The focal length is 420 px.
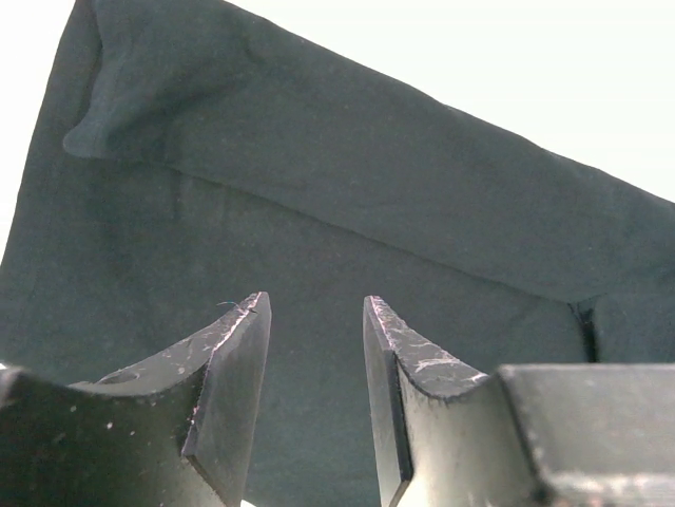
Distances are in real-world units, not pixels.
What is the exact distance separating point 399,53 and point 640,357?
379 mm

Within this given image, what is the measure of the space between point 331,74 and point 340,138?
44mm

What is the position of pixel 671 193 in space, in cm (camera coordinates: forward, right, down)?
(38.2, 31.9, -5.9)

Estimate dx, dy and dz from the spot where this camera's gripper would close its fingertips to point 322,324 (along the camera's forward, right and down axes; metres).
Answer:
(0.161, 0.000, 0.034)

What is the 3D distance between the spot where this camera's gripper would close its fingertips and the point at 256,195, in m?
0.155

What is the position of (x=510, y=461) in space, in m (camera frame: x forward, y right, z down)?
(0.035, 0.015, 0.017)

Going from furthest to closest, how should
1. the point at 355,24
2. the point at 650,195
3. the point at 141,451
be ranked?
the point at 650,195 → the point at 355,24 → the point at 141,451

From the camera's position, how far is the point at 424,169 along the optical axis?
315mm

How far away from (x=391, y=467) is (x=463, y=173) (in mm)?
282

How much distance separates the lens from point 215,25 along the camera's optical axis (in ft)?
0.808

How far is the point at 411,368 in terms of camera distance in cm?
8.1

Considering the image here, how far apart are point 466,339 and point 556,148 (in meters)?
0.176

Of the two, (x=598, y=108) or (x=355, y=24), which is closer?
(x=355, y=24)

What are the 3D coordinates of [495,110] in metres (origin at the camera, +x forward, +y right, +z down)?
(0.322, 0.130, -0.115)

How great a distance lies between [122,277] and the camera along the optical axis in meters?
0.269

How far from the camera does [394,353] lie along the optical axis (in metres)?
0.091

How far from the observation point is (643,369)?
0.115ft

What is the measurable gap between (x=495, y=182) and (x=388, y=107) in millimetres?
107

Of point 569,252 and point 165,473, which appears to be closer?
point 165,473

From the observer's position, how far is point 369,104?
0.972 ft

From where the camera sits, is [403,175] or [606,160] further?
[606,160]

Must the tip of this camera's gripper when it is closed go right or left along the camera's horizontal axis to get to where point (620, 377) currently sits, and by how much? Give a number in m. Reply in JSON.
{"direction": "right", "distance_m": 0.030}

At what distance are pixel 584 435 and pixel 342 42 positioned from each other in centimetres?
30.1

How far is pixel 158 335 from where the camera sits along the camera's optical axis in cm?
28.0

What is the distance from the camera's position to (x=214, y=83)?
0.264 m

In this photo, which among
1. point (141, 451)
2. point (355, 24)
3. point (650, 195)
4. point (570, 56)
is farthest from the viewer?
point (650, 195)

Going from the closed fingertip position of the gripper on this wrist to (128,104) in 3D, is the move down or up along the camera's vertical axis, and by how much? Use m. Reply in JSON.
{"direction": "up", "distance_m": 0.101}
